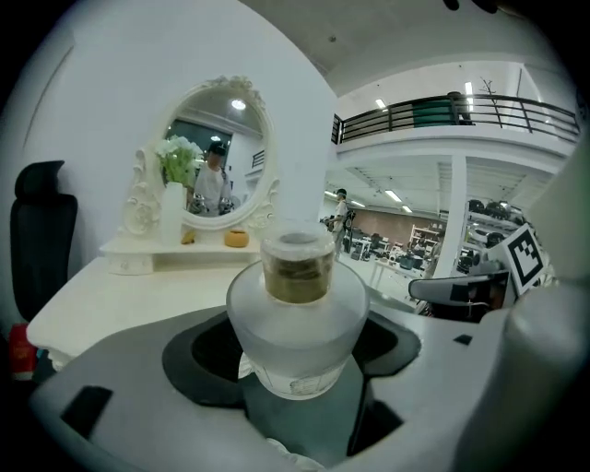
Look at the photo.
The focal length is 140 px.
[request] So which is further, pixel x=349, y=111 or pixel x=216, y=193?
[reply] Pixel x=349, y=111
[request] Any idea how far pixel x=216, y=193 is from pixel x=407, y=166, in cm?
[reply] ~349.9 cm
[request] Any idea how far pixel x=253, y=201 is from pixel x=309, y=182, in cm?
[reply] ~40.5 cm
[request] Where along the depth axis is pixel x=309, y=182, counting from the camera, in cm?
[reply] ~84.4 cm
[request] What's farther from the viewpoint: pixel x=332, y=190 or pixel x=253, y=201?
[reply] Pixel x=332, y=190
[request] distance from camera to pixel x=238, y=230, in cm?
[reply] ~58.6 cm
[request] Please report the distance between the lens and pixel x=407, y=166. I need it in cm.
[reply] ~231.8 cm
